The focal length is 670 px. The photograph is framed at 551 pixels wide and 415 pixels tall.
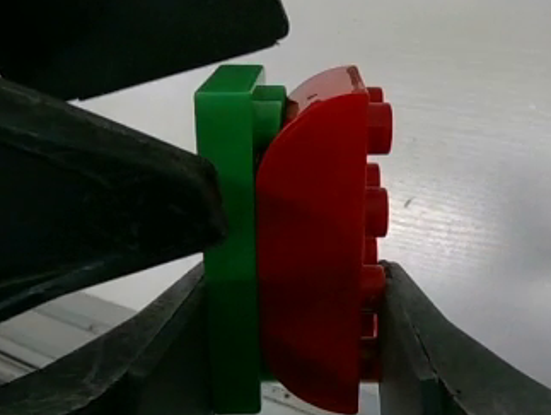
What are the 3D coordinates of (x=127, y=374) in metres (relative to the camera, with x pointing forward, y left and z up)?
(0.087, 0.019, -0.021)

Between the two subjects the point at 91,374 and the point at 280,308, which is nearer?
the point at 91,374

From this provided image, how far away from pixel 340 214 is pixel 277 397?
0.312 m

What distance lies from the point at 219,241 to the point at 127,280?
0.399 meters

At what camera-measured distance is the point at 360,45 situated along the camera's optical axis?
0.413m

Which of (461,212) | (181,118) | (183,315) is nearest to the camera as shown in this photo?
(183,315)

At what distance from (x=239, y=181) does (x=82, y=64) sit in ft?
0.236

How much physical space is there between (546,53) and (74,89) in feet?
0.885

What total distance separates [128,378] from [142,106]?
1.441ft

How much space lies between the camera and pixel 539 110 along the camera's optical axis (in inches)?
13.61

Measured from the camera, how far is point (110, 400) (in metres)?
0.078

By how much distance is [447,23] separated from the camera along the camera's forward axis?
38.3cm

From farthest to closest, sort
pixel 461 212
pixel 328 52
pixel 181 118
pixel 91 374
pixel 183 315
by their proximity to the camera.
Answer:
pixel 181 118, pixel 328 52, pixel 461 212, pixel 183 315, pixel 91 374

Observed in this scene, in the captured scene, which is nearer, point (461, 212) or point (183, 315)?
point (183, 315)

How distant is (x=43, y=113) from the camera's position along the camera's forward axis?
9.1cm

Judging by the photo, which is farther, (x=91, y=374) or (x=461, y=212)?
(x=461, y=212)

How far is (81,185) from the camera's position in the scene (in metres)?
0.094

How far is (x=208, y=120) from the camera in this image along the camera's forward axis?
0.369 ft

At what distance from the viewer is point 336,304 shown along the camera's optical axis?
0.405 feet

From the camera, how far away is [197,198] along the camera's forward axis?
0.316 feet

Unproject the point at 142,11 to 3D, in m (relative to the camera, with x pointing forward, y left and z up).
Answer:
(0.155, 0.030, 0.045)

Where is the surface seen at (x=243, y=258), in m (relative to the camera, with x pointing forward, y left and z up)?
(0.120, 0.006, -0.009)
